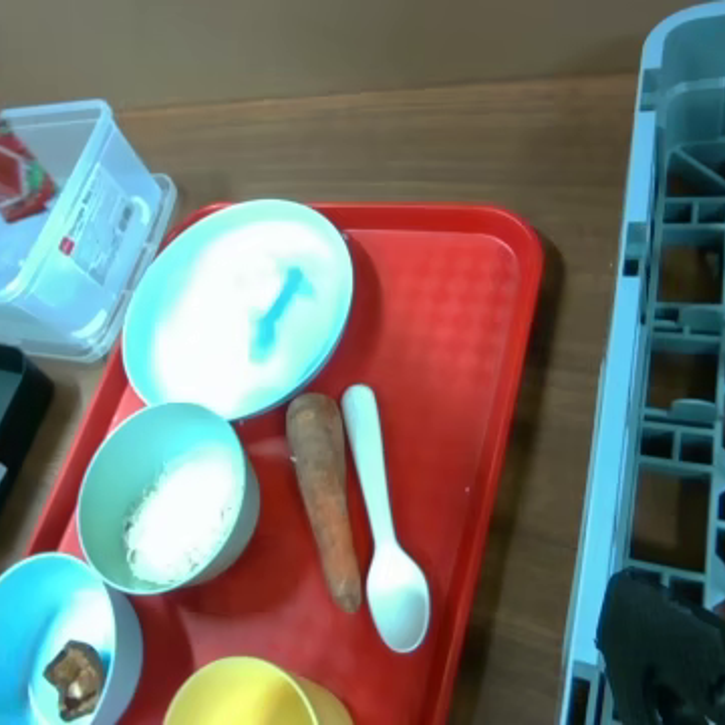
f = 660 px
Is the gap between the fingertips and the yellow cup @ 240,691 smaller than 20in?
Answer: Yes
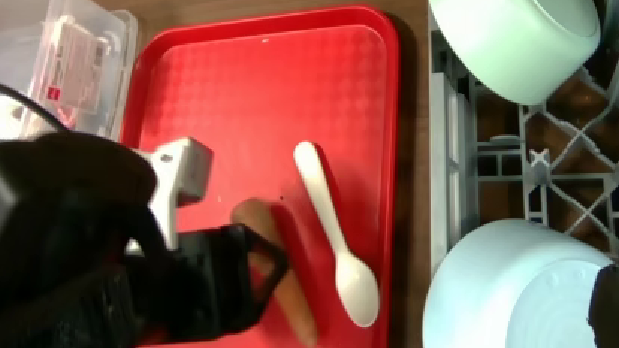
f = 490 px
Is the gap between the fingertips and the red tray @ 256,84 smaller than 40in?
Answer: Yes
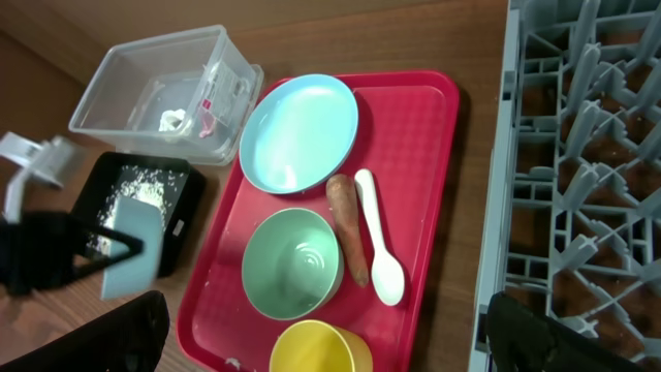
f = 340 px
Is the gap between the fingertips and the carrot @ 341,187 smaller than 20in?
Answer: Yes
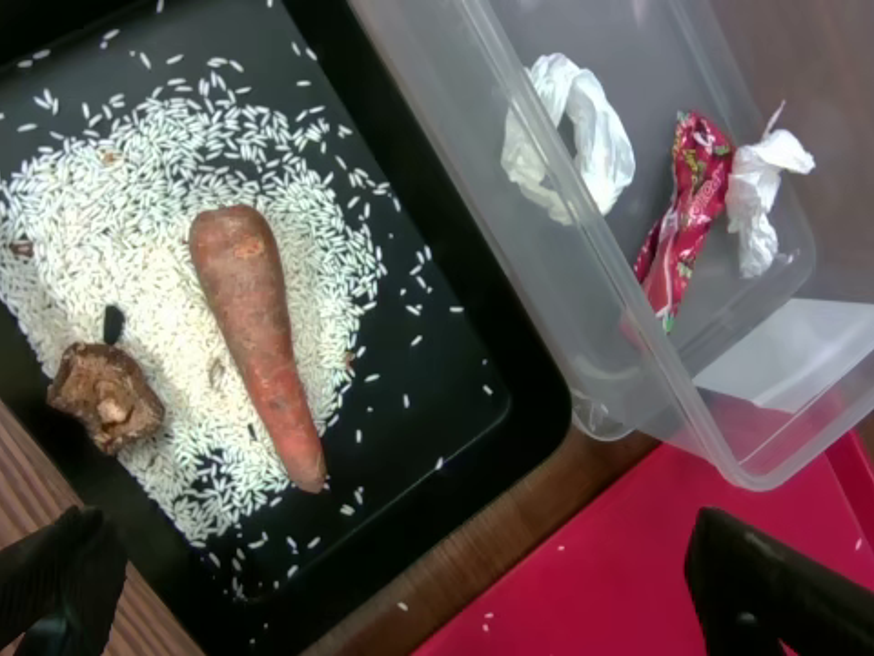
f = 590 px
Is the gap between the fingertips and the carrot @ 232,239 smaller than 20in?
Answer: Yes
